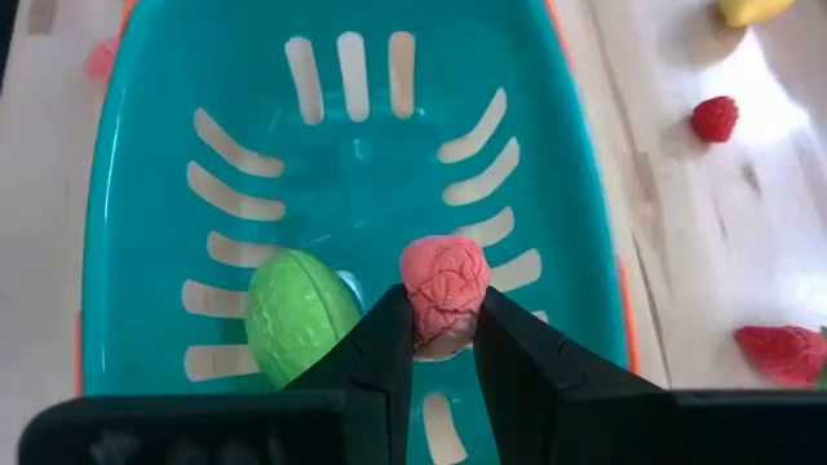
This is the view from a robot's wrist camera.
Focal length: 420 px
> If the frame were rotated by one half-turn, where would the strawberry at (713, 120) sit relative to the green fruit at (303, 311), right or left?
left
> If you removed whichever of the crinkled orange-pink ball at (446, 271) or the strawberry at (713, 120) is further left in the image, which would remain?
the strawberry
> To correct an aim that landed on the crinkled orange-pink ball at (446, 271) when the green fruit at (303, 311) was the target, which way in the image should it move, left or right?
left
